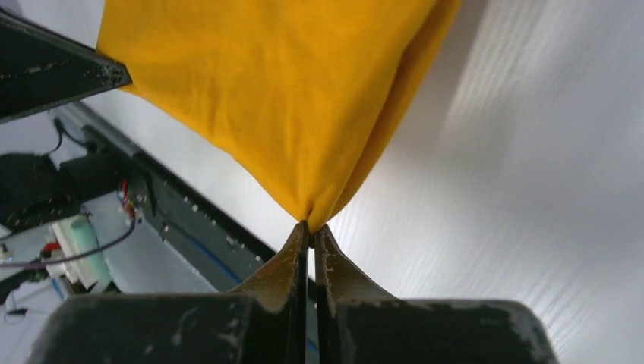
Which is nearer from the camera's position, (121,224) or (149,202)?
(149,202)

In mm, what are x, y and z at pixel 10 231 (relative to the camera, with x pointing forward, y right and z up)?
(383, -368, -56)

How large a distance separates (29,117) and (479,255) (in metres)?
0.82

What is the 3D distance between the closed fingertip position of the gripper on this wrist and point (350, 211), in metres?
0.07

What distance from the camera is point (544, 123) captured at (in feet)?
0.42

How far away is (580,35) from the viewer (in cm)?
11.2

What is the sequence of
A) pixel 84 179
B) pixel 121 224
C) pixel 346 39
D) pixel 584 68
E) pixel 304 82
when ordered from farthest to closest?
pixel 121 224 > pixel 84 179 > pixel 304 82 > pixel 346 39 > pixel 584 68

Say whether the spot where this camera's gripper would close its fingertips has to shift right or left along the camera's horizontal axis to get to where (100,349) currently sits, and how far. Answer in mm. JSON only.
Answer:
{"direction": "left", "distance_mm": 17}

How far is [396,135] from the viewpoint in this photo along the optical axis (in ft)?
0.57

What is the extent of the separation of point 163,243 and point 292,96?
0.42m

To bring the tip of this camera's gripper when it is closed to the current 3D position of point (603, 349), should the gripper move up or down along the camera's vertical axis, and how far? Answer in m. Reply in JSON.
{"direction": "down", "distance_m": 0.055}

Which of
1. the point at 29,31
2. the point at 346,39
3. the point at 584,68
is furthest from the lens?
the point at 29,31

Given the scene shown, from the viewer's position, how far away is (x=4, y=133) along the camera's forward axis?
0.61m

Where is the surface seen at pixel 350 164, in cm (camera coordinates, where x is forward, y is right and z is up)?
(14.3, 1.2, 0.8)

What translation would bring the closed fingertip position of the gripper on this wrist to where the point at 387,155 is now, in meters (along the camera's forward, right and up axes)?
(0.034, 0.040, 0.036)

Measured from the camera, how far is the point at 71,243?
79.4cm

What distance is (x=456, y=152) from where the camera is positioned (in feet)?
0.52

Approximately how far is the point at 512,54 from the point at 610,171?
5.7cm

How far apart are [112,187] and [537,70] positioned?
51.9 centimetres

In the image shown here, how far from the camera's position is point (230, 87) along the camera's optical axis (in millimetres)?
200

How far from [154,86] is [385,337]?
23.7cm

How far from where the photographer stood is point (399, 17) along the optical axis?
0.425 ft

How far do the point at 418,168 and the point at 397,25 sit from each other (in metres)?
0.07

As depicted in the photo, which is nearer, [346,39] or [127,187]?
[346,39]

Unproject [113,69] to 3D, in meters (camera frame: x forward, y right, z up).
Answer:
(0.223, -0.143, 0.079)

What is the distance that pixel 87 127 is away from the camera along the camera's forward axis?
0.51 meters

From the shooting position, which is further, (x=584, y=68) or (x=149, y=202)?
(x=149, y=202)
